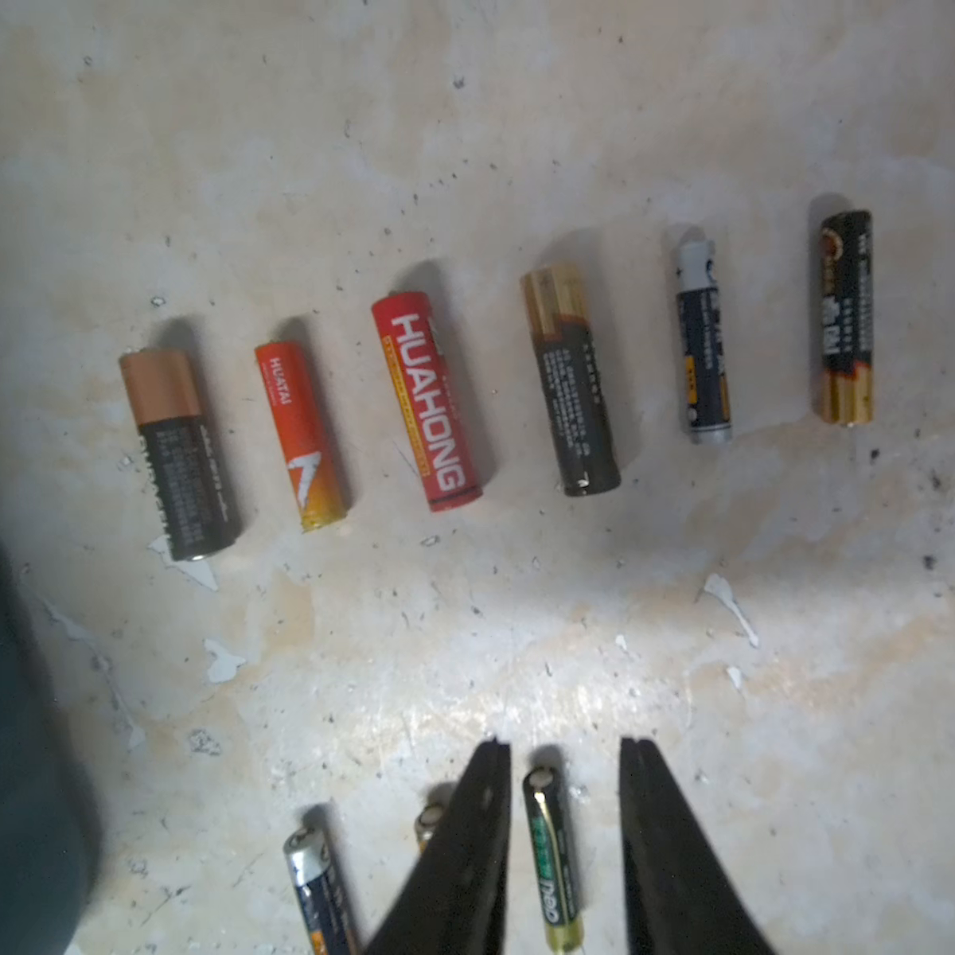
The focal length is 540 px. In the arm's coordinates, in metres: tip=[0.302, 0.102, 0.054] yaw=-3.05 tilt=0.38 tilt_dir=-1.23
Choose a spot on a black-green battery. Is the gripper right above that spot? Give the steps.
Black-green battery: at (543, 781)
Where the gripper would land: (575, 663)
Gap right in the image ≈ -0.008 m
Gap up in the image ≈ -0.027 m
Image right, in the arm's axes = (cos(yaw), sin(yaw)) = (cos(-3.05), sin(-3.05)) = (-0.996, -0.091)
Image up, in the arm's axes = (-sin(yaw), cos(yaw)) = (0.091, -0.996)
Move = gap right × image right + gap up × image up = -0.008 × (-0.996, -0.091) + (-0.027) × (0.091, -0.996) = (0.006, 0.028) m
Target = tip + move = (0.302, 0.102) + (0.006, 0.028) = (0.308, 0.130) m
Length of the move = √(0.006² + 0.028²) = 0.029 m
Lined up (within 0.02 m)? 0.029 ≥ 0.02, so no
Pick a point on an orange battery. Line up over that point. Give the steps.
Orange battery: at (283, 366)
Where the gripper would land: (575, 663)
Gap right in the image ≈ -0.070 m
Gap up in the image ≈ 0.070 m
Image right, in the arm's axes = (cos(yaw), sin(yaw)) = (cos(-3.05), sin(-3.05)) = (-0.996, -0.091)
Image up, in the arm's axes = (-sin(yaw), cos(yaw)) = (0.091, -0.996)
Move = gap right × image right + gap up × image up = -0.070 × (-0.996, -0.091) + 0.070 × (0.091, -0.996) = (0.076, -0.063) m
Target = tip + move = (0.302, 0.102) + (0.076, -0.063) = (0.378, 0.039) m
Length of the move = √(0.076² + (-0.063)²) = 0.099 m
Lined up to begin with (within 0.02 m)? 0.099 ≥ 0.02, so no
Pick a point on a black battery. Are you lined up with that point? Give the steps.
Black battery: at (554, 286)
Where the gripper would land: (575, 663)
Gap right in the image ≈ -0.006 m
Gap up in the image ≈ 0.086 m
Image right, in the arm's axes = (cos(yaw), sin(yaw)) = (cos(-3.05), sin(-3.05)) = (-0.996, -0.091)
Image up, in the arm's axes = (-sin(yaw), cos(yaw)) = (0.091, -0.996)
Move = gap right × image right + gap up × image up = -0.006 × (-0.996, -0.091) + 0.086 × (0.091, -0.996) = (0.014, -0.085) m
Target = tip + move = (0.302, 0.102) + (0.014, -0.085) = (0.316, 0.017) m
Length of the move = √(0.014² + (-0.085)²) = 0.086 m
Lined up (within 0.02 m)? 0.086 ≥ 0.02, so no
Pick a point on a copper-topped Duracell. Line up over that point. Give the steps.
Copper-topped Duracell: at (156, 369)
Where the gripper would land: (575, 663)
Gap right in the image ≈ -0.100 m
Gap up in the image ≈ 0.069 m
Image right, in the arm's axes = (cos(yaw), sin(yaw)) = (cos(-3.05), sin(-3.05)) = (-0.996, -0.091)
Image up, in the arm's axes = (-sin(yaw), cos(yaw)) = (0.091, -0.996)
Move = gap right × image right + gap up × image up = -0.100 × (-0.996, -0.091) + 0.069 × (0.091, -0.996) = (0.106, -0.060) m
Target = tip + move = (0.302, 0.102) + (0.106, -0.060) = (0.408, 0.042) m
Length of the move = √(0.106² + (-0.060)²) = 0.122 m
Lined up to begin with (within 0.02 m)? 0.122 ≥ 0.02, so no
